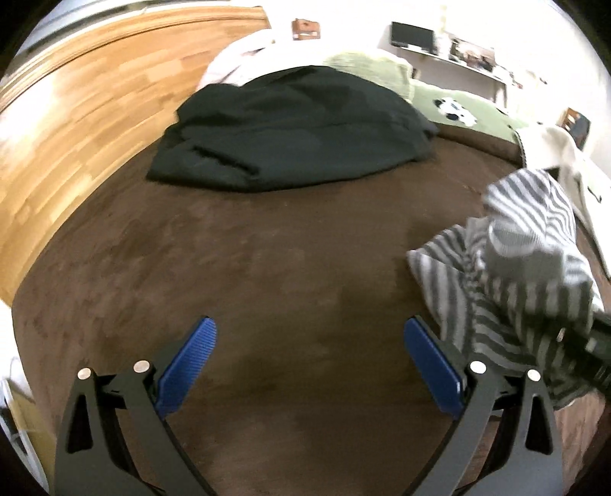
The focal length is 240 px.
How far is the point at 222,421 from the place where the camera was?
15.5 centimetres

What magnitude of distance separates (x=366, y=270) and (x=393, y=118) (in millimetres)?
345

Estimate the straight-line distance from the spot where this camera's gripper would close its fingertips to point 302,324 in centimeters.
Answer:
9.6

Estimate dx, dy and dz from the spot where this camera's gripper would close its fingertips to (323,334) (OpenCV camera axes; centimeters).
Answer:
(1.5, 4.2, 8.3)

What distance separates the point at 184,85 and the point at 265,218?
0.667 meters

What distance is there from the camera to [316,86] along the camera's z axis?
416 millimetres

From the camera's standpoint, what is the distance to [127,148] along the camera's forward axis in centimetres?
46.7

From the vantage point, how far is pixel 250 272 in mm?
261

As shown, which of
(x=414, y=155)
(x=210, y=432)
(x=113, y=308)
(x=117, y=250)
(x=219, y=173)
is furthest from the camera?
(x=414, y=155)

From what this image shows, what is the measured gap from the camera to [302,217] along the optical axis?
31.9 cm

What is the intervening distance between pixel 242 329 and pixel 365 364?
0.121 m

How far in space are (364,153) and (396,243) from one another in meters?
0.199

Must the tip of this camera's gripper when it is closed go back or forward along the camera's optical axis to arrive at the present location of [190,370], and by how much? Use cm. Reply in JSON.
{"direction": "back", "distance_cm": 5.1}

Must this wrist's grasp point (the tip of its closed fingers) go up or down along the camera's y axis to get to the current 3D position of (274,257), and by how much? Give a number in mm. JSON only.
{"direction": "up", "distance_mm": 30}

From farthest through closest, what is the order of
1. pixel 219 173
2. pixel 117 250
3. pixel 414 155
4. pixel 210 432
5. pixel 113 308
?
pixel 414 155, pixel 219 173, pixel 117 250, pixel 113 308, pixel 210 432

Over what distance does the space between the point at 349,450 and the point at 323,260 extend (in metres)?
0.203

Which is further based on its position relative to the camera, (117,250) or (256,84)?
(256,84)

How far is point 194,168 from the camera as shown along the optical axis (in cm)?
37.6

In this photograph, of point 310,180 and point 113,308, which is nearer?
point 113,308

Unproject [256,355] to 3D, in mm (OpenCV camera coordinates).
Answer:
(-47, 94, 199)

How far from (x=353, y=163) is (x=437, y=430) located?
397 millimetres

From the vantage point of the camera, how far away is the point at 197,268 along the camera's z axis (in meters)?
0.263

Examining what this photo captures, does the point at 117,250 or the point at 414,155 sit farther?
the point at 414,155

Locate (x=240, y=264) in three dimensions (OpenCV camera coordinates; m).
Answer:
(-0.079, 0.012, 0.268)

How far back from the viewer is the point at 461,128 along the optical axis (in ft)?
1.567

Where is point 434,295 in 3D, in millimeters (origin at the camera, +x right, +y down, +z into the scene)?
(132, 44, 218)

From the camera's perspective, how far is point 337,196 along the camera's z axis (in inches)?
13.76
